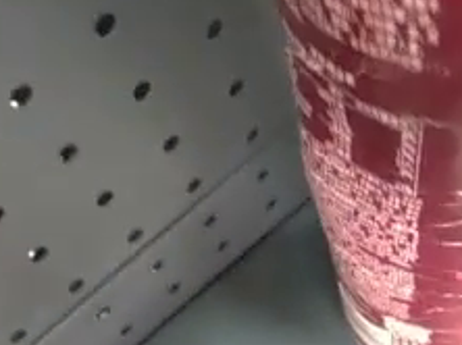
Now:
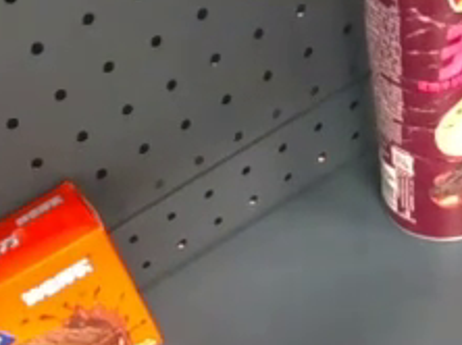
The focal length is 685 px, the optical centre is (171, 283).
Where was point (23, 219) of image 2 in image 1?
out of view
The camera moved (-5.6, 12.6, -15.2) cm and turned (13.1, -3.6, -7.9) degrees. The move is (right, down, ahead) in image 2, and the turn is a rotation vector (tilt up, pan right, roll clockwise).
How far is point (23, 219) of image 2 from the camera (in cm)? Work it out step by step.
Same point in image 1: out of view, so can't triangulate
Depth by eye ≈ 32.3 cm
